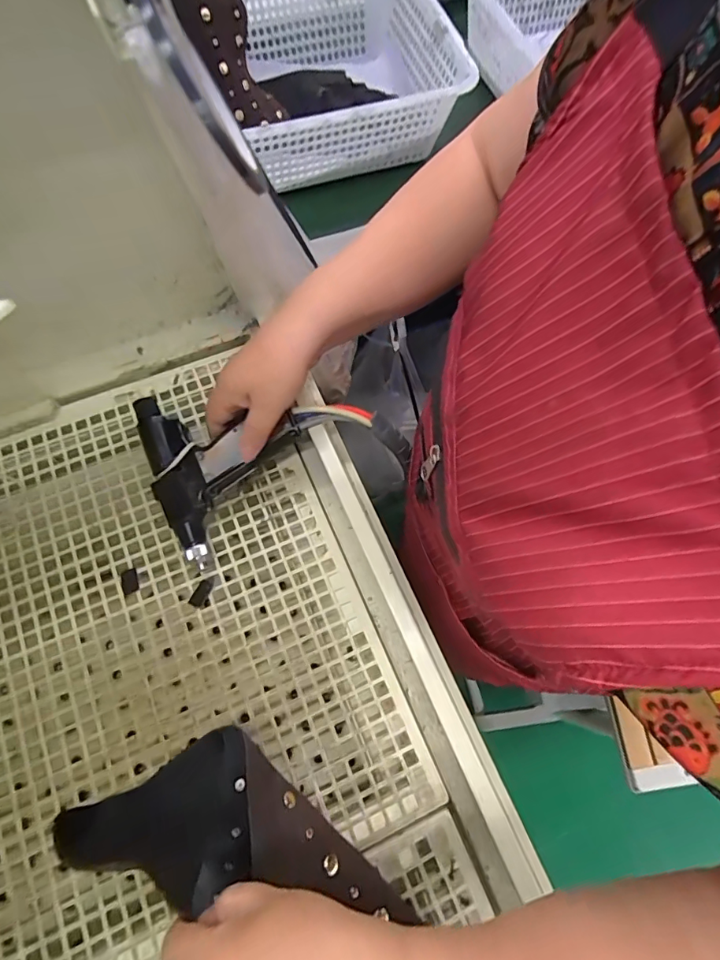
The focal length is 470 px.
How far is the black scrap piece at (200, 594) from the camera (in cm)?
40.1
